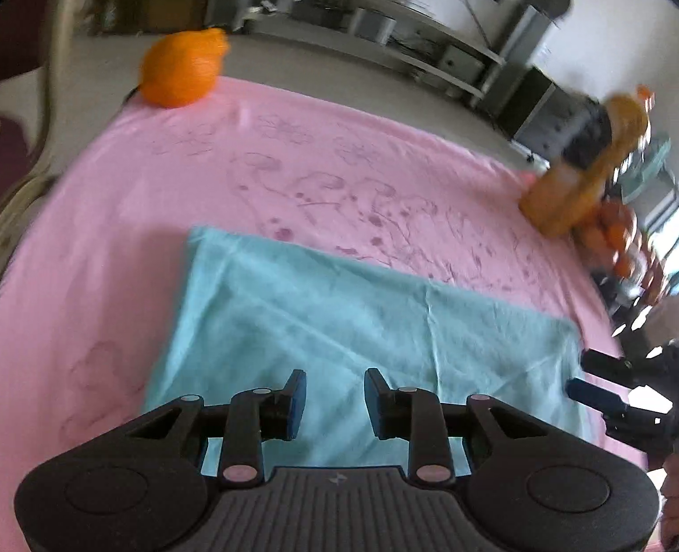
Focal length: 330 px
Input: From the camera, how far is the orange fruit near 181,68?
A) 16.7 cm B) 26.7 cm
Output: B
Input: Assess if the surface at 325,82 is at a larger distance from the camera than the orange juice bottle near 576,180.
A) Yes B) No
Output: A
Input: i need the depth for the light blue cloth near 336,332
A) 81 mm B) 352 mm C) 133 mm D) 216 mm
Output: D
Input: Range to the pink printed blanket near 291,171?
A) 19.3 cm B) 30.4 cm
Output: B
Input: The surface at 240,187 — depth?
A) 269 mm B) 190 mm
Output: A
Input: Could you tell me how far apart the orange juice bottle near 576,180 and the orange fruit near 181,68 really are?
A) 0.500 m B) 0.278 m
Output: A
